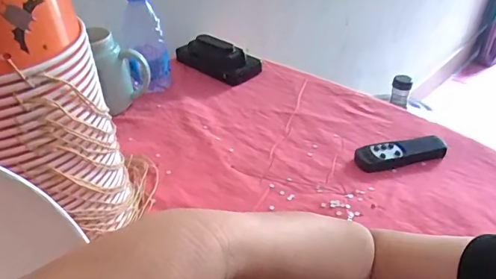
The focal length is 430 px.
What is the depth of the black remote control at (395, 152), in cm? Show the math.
Opposite edges: (354, 161), (446, 145)
True span across the line of sight ≈ 11.7 cm
Apparent span = √((446 - 354)² + (161 - 145)²) = 93 px
Depth = focal length × true span / apparent span = 430 × 11.7 / 93 = 54.1 cm
